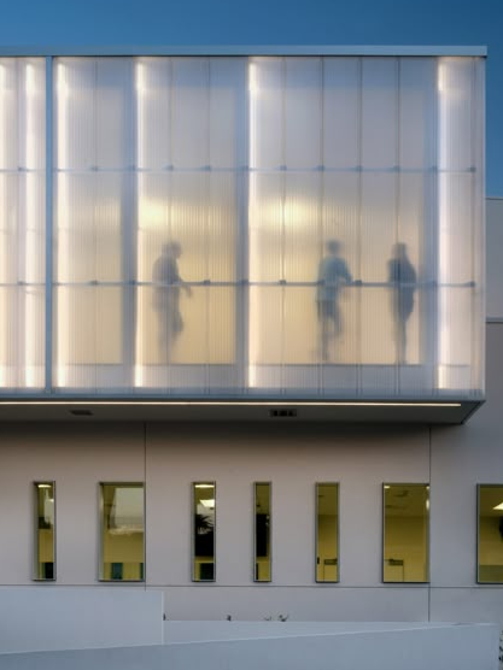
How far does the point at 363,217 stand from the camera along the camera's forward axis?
13.1 m

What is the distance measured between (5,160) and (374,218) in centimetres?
564

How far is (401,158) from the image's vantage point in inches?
516

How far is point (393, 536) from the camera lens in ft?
50.0

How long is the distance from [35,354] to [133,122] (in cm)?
381

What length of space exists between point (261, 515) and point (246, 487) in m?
0.55

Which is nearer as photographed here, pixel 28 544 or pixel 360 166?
pixel 360 166

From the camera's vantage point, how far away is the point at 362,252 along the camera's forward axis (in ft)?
42.6

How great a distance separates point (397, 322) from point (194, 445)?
14.9 feet

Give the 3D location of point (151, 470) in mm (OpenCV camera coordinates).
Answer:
(-1761, 2388, 15436)

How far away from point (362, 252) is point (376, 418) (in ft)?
10.4

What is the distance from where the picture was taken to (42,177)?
13320 mm

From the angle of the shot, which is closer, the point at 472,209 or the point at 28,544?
the point at 472,209

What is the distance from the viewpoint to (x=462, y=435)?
604 inches

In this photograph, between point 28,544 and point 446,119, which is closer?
point 446,119

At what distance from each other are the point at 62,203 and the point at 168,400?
11.1 feet

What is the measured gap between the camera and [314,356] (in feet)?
42.8

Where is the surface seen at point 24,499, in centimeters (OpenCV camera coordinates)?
(-401, 291, 1554)

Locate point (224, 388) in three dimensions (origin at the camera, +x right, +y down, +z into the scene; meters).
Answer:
(-0.39, 0.80, 13.04)

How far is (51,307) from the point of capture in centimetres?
1318

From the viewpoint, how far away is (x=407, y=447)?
15.3 metres
